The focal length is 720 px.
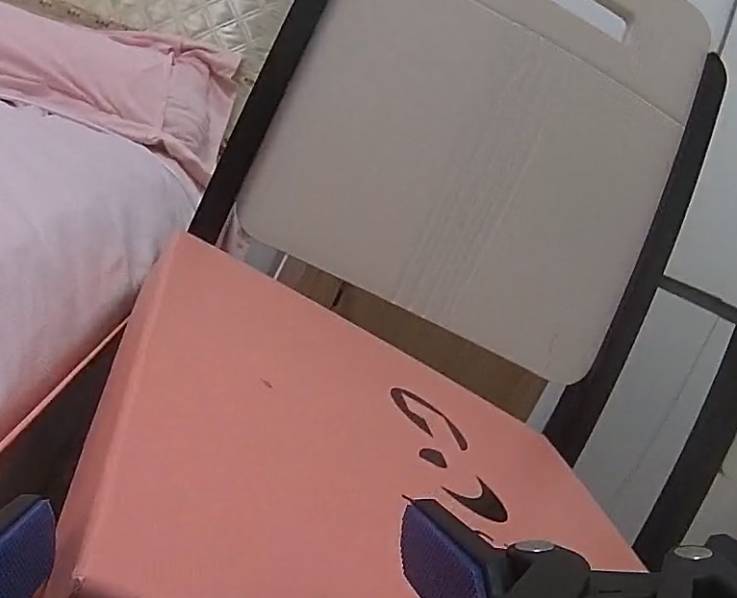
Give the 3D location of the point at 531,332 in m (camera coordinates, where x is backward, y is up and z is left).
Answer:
(-0.532, -0.024, -0.123)

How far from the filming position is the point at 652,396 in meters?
1.276

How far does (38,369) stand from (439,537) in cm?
19.3

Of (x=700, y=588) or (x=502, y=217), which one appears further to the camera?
(x=502, y=217)

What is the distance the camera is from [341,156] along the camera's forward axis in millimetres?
499

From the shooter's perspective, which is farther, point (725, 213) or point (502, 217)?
point (725, 213)

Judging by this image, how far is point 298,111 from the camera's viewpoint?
1.612ft

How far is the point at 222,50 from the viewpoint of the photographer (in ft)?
3.901

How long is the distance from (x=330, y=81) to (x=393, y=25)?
6.4cm

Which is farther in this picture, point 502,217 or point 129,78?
point 129,78

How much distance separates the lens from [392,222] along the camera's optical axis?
509 mm

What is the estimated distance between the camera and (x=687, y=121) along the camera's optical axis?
538 mm

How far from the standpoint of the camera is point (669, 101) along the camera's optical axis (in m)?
0.534

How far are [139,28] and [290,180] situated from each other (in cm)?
83.2

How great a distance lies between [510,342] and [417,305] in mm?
77

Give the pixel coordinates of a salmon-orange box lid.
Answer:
(274, 462)

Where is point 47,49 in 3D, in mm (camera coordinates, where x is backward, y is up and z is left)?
(-832, 333, 403)

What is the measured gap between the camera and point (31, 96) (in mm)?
789
